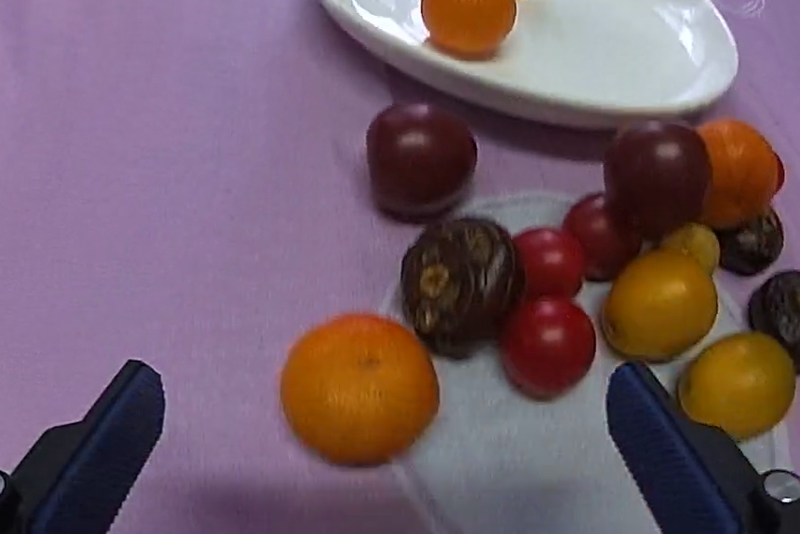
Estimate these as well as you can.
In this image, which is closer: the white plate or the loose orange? loose orange
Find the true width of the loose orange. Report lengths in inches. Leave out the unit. 1.7
